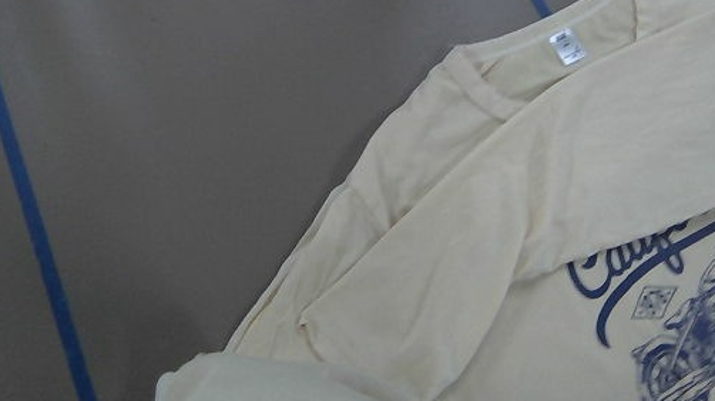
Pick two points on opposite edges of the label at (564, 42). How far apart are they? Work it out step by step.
Physical span ≈ 2.8 cm
Opposite edges: (558, 31), (577, 61)
Apparent span = √((577 − 558)² + (61 − 31)²) = 36 px
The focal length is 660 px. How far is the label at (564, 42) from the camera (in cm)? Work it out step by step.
Distance from the camera = focal length × physical span / apparent span = 660 × 2.8 / 36 = 51.3 cm
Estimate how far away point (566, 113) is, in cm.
49.1
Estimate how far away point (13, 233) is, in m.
0.437
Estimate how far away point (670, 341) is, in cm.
44.2
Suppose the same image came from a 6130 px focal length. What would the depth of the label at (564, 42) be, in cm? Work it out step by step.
Distance from the camera = focal length × physical span / apparent span = 6130 × 2.8 / 36 = 476.8 cm
